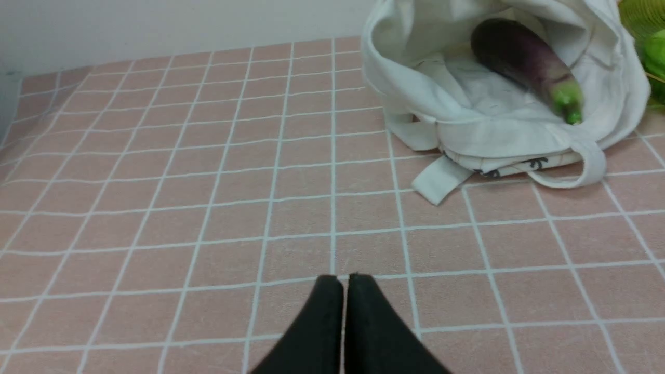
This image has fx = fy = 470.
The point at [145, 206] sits 35.8 cm from the camera.
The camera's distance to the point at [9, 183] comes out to 39.9 cm.
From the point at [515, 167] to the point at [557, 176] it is 3.5 cm.
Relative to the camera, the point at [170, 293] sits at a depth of 29.1 cm.
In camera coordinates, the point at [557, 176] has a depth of 32.5 cm.
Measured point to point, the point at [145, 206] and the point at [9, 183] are 14.0 cm apart.
